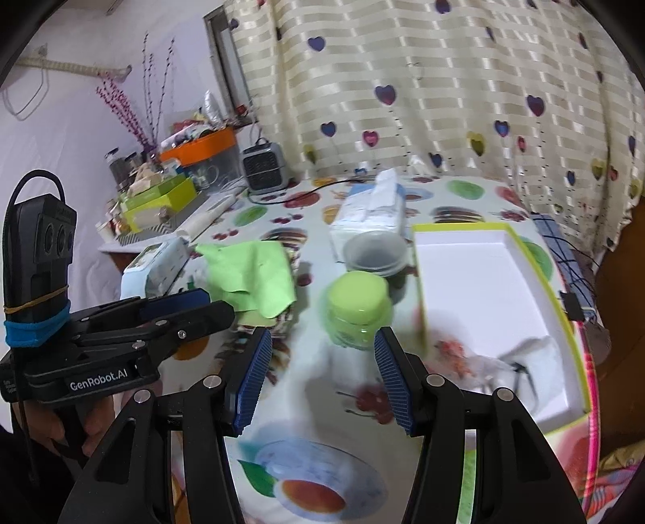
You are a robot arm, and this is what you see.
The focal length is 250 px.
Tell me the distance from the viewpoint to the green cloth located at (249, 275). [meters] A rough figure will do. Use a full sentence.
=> The distance between the lens and the green cloth located at (249, 275) is 0.24 meters.
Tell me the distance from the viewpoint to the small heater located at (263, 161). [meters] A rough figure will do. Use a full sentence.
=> The distance between the lens and the small heater located at (263, 161) is 0.58 meters.
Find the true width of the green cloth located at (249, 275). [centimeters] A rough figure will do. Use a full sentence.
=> To grasp the green cloth located at (249, 275), the gripper must open about 9 centimeters.
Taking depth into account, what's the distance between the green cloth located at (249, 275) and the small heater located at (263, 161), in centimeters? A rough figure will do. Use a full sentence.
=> The Euclidean distance from the green cloth located at (249, 275) to the small heater located at (263, 161) measures 45 centimeters.
